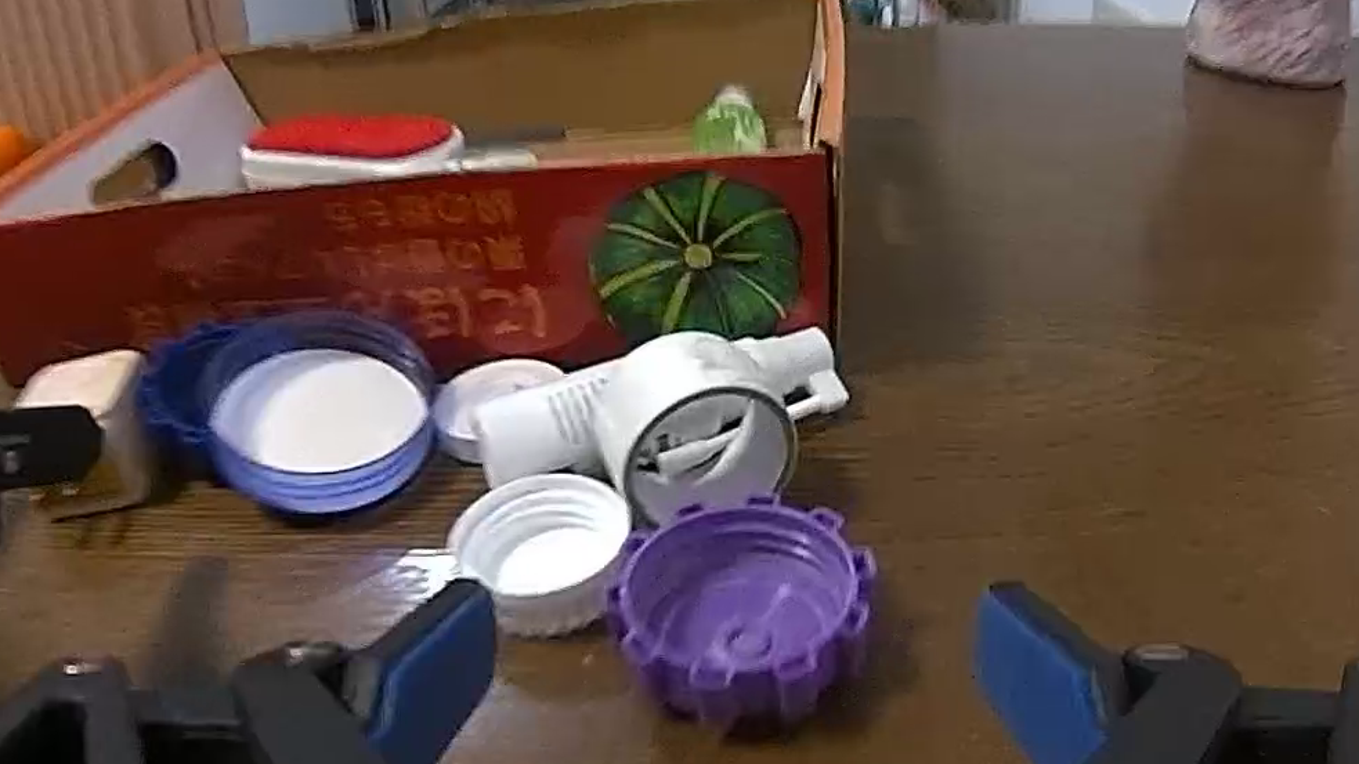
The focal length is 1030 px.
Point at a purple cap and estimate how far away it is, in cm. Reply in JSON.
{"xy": [745, 625], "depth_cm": 20.0}
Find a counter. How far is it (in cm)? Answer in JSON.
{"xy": [1222, 411], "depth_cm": 27.3}
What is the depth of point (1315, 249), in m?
0.354
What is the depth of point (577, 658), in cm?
21.4
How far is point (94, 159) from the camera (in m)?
0.385
